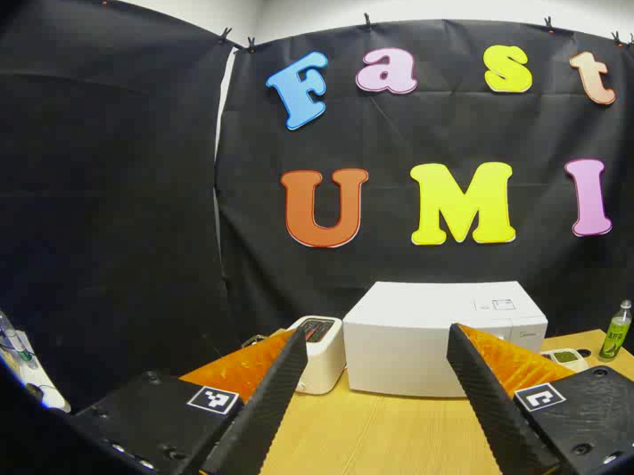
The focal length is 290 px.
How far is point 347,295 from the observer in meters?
0.926

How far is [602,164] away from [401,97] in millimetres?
764

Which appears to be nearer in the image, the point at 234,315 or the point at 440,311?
the point at 440,311

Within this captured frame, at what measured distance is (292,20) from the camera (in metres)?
0.987

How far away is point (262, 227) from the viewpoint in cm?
97.9

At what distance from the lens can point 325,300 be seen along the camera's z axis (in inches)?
37.12

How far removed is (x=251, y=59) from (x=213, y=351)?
1333mm

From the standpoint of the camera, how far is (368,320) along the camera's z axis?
19.85 inches

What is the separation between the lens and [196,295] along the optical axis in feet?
3.085

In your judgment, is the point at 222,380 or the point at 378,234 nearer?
the point at 222,380

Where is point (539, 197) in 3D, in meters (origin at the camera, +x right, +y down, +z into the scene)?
(0.690, -0.129, 0.688)

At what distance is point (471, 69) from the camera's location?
0.723m

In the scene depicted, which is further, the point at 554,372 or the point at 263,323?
the point at 263,323

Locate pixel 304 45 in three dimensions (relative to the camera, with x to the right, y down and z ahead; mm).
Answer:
(-101, -858, 907)

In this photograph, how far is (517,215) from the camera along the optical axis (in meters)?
0.725

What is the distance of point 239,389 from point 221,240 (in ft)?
3.227

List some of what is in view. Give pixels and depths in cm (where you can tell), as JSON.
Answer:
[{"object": "green bottle", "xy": [616, 331]}, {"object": "white toaster", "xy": [317, 351], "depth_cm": 55.3}, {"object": "white microwave oven", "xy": [438, 333], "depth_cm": 44.2}, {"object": "wooden table", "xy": [366, 445]}]

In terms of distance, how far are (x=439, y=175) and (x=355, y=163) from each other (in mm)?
277
